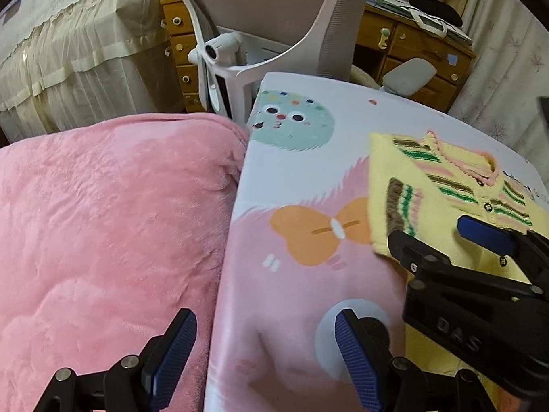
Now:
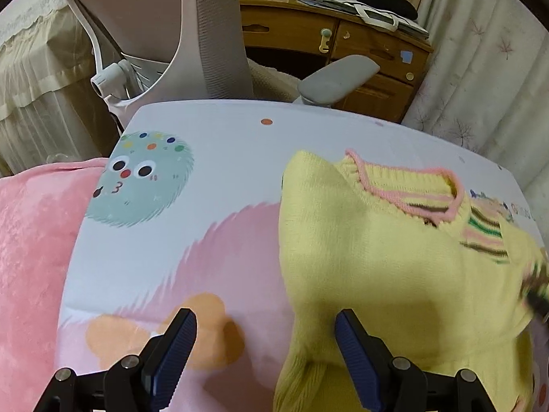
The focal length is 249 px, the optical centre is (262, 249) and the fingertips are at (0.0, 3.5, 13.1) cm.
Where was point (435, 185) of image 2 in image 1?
[480, 162]
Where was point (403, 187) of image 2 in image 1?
[462, 158]
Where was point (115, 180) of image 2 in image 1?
[273, 120]
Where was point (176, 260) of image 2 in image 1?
[340, 176]
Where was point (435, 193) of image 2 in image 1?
[481, 167]
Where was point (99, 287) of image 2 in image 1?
[281, 188]
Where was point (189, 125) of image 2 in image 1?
[320, 93]
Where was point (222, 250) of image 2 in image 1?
[368, 175]
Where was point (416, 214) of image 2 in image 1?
[471, 175]
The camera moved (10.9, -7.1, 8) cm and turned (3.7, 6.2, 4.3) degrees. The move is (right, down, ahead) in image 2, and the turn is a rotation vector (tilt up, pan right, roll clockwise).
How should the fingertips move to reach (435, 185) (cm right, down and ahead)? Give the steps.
Same point in image 1: (480, 162)
Lens distortion: too large to triangulate
Depth ~ 21.5 cm
Right of the camera ~ 18.6 cm
Down from the camera ~ -6.9 cm
Offset = (right, down, depth) - fingertips = (18.6, -6.9, 21.5) - (0.0, 3.5, 13.1) = (18.6, -10.4, 8.4) cm
Between the fingers? no
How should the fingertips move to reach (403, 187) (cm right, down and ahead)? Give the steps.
Same point in image 1: (462, 158)
Lens distortion: too large to triangulate
Depth ~ 21.0 cm
Right of the camera ~ 13.8 cm
Down from the camera ~ -6.2 cm
Offset = (right, down, depth) - fingertips = (13.8, -6.2, 21.0) - (0.0, 3.5, 13.1) = (13.8, -9.7, 7.9) cm
Between the fingers? no
